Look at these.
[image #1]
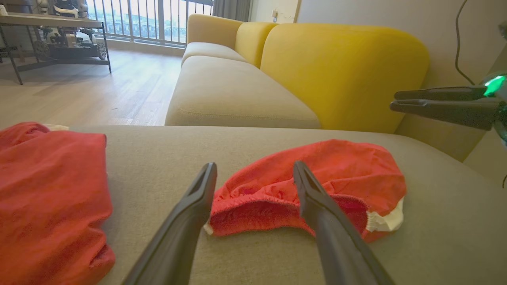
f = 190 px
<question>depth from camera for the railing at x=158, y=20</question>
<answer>277 cm</answer>
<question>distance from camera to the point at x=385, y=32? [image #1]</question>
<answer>60 cm</answer>
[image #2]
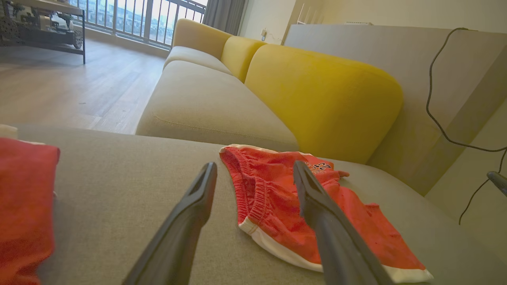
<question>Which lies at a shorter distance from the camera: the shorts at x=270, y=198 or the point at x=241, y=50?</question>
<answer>the shorts at x=270, y=198</answer>
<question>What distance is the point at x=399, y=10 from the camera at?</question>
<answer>104 cm</answer>
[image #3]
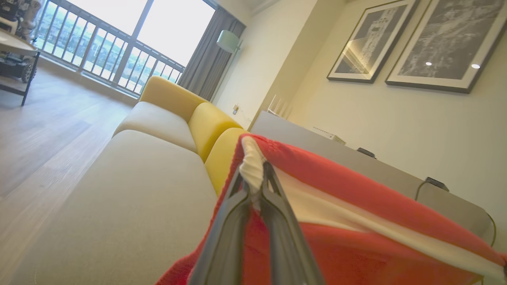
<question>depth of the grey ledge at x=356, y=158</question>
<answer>86 cm</answer>
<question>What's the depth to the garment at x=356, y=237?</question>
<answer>12 cm</answer>
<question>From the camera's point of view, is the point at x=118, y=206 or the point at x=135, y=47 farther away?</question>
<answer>the point at x=135, y=47</answer>
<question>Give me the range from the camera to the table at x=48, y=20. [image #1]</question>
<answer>126 cm</answer>
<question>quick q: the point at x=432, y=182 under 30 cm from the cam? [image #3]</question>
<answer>no</answer>
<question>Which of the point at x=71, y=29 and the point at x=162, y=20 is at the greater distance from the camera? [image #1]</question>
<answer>the point at x=162, y=20</answer>
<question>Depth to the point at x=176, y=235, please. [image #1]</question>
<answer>7 cm</answer>
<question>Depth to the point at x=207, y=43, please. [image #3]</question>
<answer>280 cm</answer>
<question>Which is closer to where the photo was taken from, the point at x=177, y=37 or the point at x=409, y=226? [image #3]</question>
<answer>the point at x=409, y=226</answer>
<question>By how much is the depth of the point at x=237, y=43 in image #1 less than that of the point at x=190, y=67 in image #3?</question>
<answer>65 cm</answer>
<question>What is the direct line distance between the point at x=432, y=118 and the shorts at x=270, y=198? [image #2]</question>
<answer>71 cm</answer>
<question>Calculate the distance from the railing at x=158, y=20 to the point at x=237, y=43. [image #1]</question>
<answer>150 cm</answer>
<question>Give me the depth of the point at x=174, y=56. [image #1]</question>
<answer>283 cm</answer>
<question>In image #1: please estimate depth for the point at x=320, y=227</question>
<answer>7 cm</answer>
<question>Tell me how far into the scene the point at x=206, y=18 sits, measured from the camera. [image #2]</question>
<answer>277 cm</answer>
